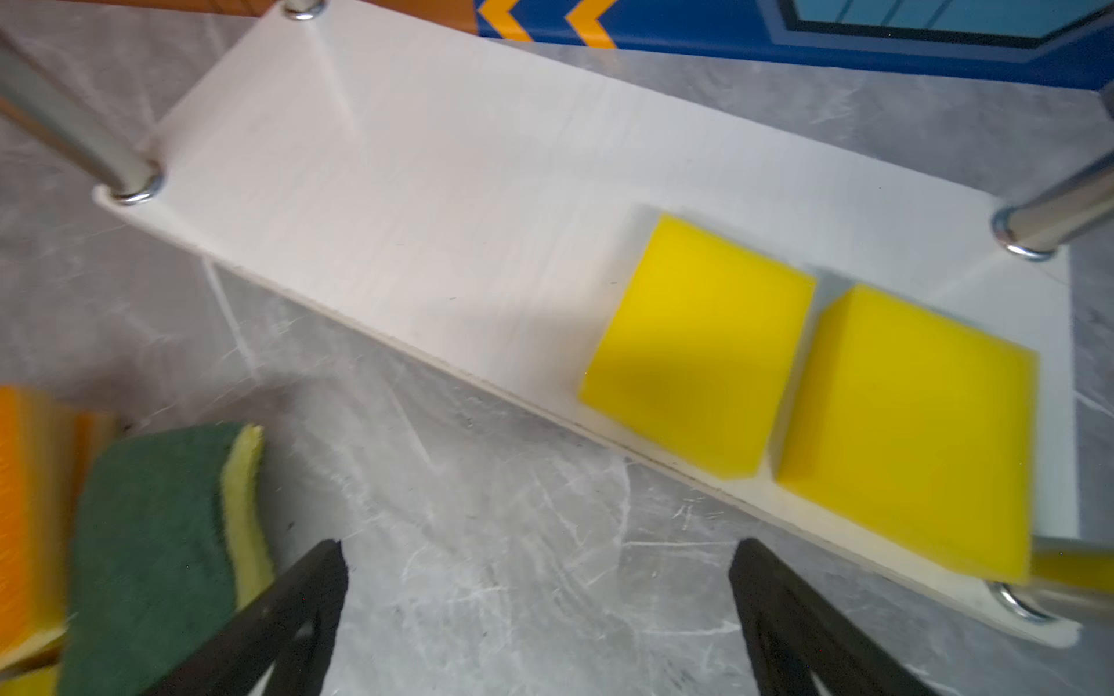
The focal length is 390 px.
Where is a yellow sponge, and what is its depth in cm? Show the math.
Pixel: (686, 375)
Opposite edges: (616, 312), (785, 385)
Size in the image = √((785 - 616)² + (385 - 312)²) = 184 px
Physical size ≈ 6.8 cm
Distance from the camera = focal length · physical size / size in the image = 390 · 6.8 / 184 = 14.4 cm
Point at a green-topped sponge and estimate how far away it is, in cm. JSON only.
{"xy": [168, 554], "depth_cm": 17.1}
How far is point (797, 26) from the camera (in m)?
0.34
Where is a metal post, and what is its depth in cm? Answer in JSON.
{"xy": [98, 155], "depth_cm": 19.9}
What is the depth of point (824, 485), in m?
0.14
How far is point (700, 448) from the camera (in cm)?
14.8
